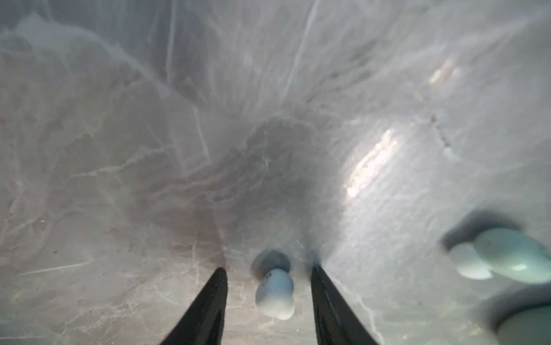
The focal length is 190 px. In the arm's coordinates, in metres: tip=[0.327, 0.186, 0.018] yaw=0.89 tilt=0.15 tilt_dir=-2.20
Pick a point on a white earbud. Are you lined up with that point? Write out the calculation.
White earbud: at (274, 293)
Spot straight below the gripper: (266, 277)
Gap right in the image ≈ 0.005 m
Gap up in the image ≈ 0.000 m
Image right, in the arm's axes = (cos(yaw), sin(yaw)) = (cos(0.89), sin(0.89)) = (0.629, 0.777)
Image up, in the arm's axes = (-sin(yaw), cos(yaw)) = (-0.777, 0.629)
Move = gap right · image right + gap up · image up = 0.005 · (0.629, 0.777) + 0.000 · (-0.777, 0.629) = (0.003, 0.004) m
New position = tip + move = (0.327, 0.186) + (0.003, 0.004) = (0.330, 0.190) m
Length of the move = √(0.003² + 0.004²) = 0.005 m
Lined up (within 0.02 m)? 0.005 < 0.02, so yes
